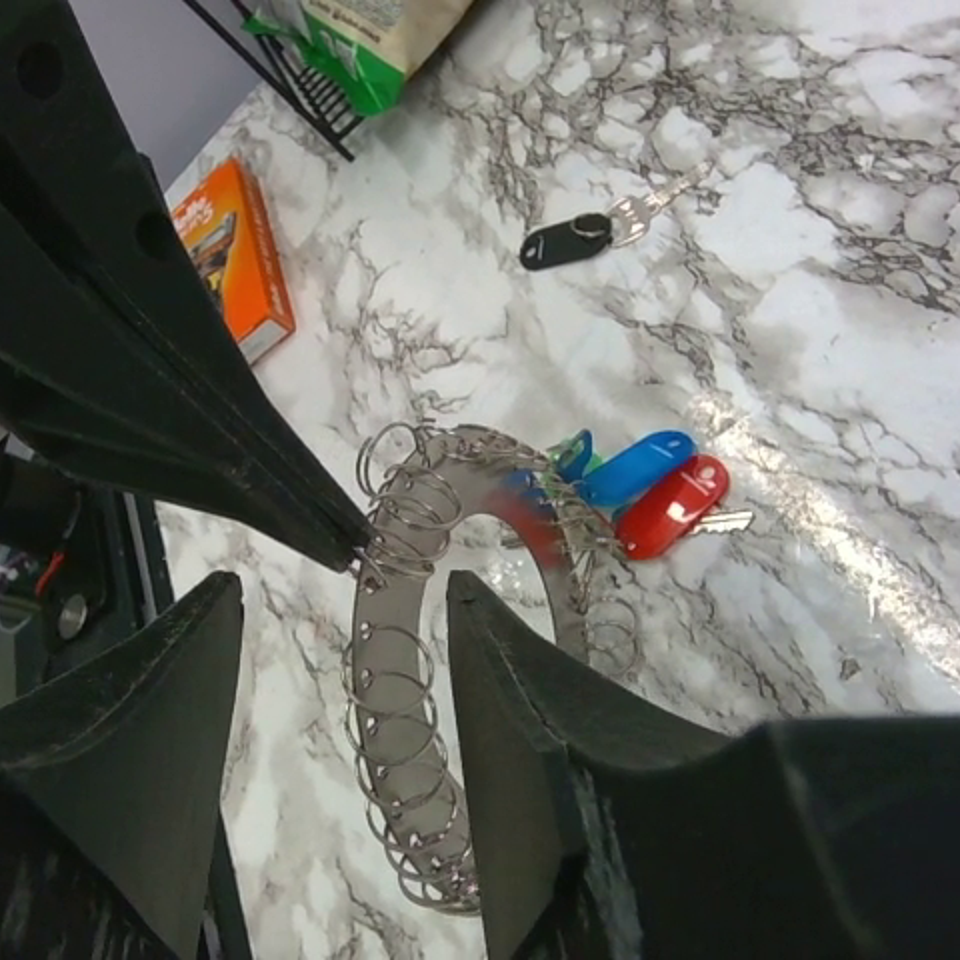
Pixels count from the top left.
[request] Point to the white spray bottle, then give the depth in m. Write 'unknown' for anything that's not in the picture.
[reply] unknown
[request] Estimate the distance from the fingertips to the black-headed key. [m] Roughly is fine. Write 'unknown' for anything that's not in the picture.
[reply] 0.28 metres
